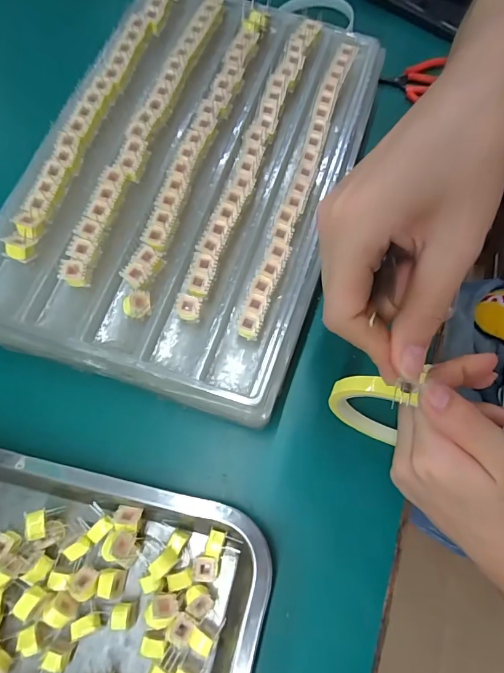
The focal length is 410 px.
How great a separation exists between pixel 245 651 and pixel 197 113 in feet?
1.17

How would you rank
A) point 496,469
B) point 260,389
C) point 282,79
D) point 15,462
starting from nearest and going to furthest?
point 496,469 → point 260,389 → point 15,462 → point 282,79

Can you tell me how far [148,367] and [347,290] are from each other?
13.7 cm

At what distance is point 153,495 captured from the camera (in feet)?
0.88

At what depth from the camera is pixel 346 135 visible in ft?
1.01

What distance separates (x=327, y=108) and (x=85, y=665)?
41.2 centimetres

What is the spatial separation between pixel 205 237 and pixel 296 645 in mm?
273

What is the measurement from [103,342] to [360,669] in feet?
0.87

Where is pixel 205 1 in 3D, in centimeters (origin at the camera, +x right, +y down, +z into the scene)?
(-3.5, -26.9, 34.2)

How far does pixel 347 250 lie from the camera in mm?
164

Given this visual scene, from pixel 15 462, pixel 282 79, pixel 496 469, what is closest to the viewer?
pixel 496 469

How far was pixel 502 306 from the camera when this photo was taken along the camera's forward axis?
449mm

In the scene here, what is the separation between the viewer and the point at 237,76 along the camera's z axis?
1.044 ft

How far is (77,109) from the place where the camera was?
305mm

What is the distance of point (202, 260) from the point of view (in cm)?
27.0

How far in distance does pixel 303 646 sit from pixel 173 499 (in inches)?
4.98

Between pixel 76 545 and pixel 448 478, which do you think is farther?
pixel 76 545

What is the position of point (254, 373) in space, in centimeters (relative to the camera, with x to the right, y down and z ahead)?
(0.3, 2.5, 26.5)

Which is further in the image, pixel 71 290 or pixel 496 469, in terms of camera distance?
pixel 71 290

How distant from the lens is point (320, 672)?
0.822ft

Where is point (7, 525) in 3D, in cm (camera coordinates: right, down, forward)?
(-16.2, 12.7, 28.4)

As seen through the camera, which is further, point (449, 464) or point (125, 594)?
point (125, 594)

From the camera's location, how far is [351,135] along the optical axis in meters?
0.31
